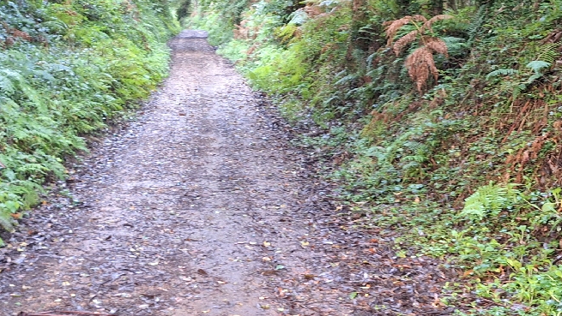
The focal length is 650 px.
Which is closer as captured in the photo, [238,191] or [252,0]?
[238,191]

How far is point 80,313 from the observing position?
16.1 ft

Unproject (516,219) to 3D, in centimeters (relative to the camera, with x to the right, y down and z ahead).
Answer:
(209, 58, 663)

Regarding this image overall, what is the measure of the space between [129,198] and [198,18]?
41.5 meters

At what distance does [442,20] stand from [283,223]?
5.03 m

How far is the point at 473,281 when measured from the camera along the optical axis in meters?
5.94

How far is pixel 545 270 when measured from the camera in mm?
5852

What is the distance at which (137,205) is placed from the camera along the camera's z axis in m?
7.79

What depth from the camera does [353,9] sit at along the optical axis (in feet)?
43.1

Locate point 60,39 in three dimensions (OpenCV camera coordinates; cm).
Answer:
(-480, -261, 1374)

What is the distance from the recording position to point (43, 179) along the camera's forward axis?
26.7 feet

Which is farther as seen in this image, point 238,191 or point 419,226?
point 238,191

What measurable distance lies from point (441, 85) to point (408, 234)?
133 inches

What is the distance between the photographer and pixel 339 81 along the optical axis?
13216mm

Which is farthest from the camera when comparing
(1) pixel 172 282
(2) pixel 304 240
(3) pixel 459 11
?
(3) pixel 459 11

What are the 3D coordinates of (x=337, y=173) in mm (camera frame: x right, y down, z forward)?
(735, 223, 9578)

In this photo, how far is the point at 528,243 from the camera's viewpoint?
6.25 m

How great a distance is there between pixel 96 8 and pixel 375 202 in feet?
41.2

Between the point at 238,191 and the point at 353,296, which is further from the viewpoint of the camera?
the point at 238,191

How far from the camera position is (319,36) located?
1637 centimetres

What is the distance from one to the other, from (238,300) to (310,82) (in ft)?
34.1

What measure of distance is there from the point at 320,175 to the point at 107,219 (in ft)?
11.5

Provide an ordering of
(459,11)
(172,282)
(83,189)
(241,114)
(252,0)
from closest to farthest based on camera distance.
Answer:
1. (172,282)
2. (83,189)
3. (459,11)
4. (241,114)
5. (252,0)
